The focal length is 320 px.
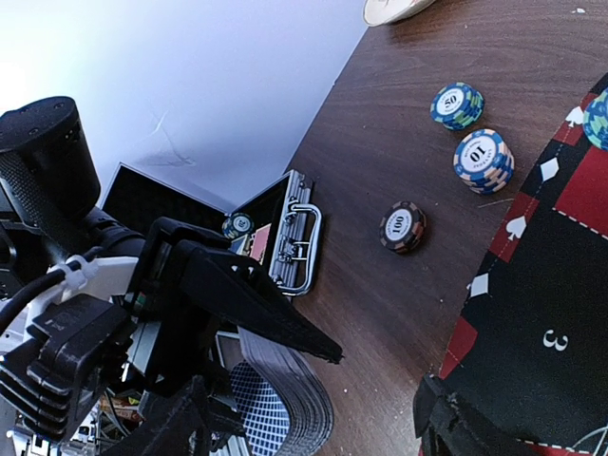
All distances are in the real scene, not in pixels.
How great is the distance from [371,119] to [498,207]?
20.2 cm

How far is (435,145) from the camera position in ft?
0.82

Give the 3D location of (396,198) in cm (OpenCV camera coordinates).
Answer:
(7.5, -2.4, 26.9)

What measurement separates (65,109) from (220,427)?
0.572ft

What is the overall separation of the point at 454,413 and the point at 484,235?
0.485 feet

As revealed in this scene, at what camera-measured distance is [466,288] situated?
0.18 metres

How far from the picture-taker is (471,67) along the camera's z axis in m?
0.24

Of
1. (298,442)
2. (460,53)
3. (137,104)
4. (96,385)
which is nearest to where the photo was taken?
(96,385)

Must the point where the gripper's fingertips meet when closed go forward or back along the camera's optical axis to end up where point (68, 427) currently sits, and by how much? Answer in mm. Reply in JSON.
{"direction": "back", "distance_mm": 32}

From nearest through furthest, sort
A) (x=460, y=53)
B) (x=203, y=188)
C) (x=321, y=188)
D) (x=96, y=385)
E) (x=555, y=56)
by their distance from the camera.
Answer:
(x=96, y=385), (x=555, y=56), (x=460, y=53), (x=321, y=188), (x=203, y=188)

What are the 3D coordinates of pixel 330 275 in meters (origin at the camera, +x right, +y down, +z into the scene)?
(0.021, 0.048, 0.307)

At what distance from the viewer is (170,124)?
47.4 cm

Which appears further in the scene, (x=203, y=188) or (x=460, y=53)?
(x=203, y=188)

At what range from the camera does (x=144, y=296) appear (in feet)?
0.44

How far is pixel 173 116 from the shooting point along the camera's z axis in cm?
46.9

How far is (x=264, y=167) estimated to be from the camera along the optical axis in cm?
55.2

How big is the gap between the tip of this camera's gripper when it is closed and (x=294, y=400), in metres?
0.02

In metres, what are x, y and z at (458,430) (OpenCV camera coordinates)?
(0.037, 0.050, 0.062)

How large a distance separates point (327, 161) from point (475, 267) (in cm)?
25.2

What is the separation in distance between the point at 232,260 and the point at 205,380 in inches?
3.04

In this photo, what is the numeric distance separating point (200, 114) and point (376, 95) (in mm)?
285

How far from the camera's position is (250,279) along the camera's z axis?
0.17 meters

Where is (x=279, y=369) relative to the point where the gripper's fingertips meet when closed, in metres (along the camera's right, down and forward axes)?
(-0.012, -0.004, 0.014)

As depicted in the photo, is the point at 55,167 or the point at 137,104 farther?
the point at 137,104

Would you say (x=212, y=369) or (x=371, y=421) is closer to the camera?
(x=212, y=369)

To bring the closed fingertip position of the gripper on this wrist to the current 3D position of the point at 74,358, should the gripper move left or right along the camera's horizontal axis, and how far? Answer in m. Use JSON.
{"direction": "left", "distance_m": 0.061}

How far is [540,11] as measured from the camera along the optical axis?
7.24 inches
